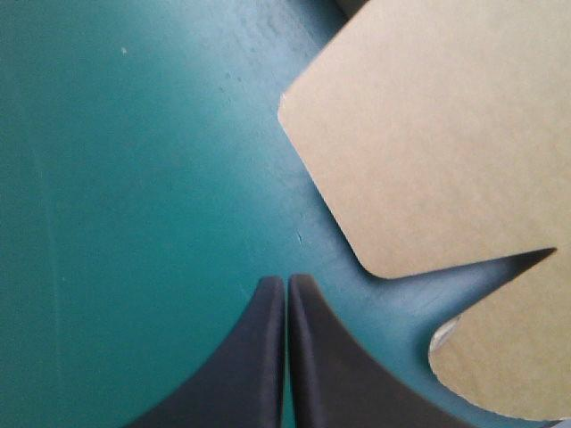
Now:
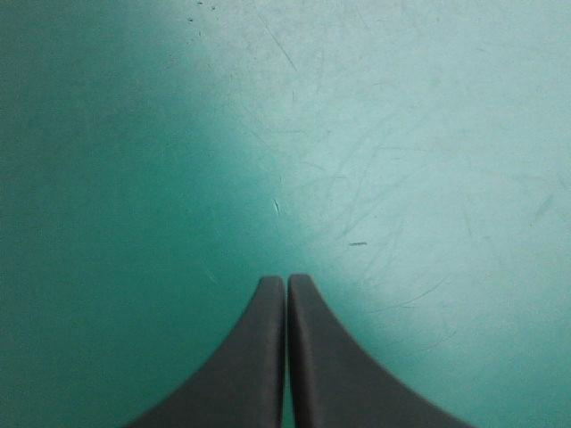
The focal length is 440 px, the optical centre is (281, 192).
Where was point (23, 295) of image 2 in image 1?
[95, 321]
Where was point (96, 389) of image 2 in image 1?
[159, 396]
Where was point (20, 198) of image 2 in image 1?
[89, 241]
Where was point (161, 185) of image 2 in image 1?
[204, 224]
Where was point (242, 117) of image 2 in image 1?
[267, 166]
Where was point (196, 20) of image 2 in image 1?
[226, 89]
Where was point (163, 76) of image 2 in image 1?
[201, 135]
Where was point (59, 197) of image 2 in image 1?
[121, 238]
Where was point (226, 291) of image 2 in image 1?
hidden
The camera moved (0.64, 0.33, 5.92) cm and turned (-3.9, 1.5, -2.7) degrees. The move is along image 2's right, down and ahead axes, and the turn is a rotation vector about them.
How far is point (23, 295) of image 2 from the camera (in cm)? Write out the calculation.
Match in image 1: (95, 321)
Lens distortion: small
Without the rotation = (95, 321) rotated by (3.9, -1.5, 2.7) degrees = (79, 281)
Shift in x = 79 - 23 = 56 px
Pixels from centre = 79 - 281 = -202 px
Depth = (focal length * move right - pixels from centre * move ahead) / shift = (440 * 0.64 - (-202) * 5.92) / 56 = (281.6 - (-1195.84)) / 56 = 1477.44 / 56 = 26.4 cm
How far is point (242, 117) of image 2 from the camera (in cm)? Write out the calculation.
Match in image 1: (267, 166)
Lens distortion: small
Without the rotation = (267, 166) rotated by (3.9, -1.5, 2.7) degrees = (257, 135)
Shift in y = 135 - 117 = 18 px
Pixels from centre = 135 - 192 = -57 px
Depth = (focal length * move down - pixels from centre * move ahead) / shift = (440 * 0.33 - (-57) * 5.92) / 18 = (145.2 - (-337.44)) / 18 = 482.64 / 18 = 26.8 cm
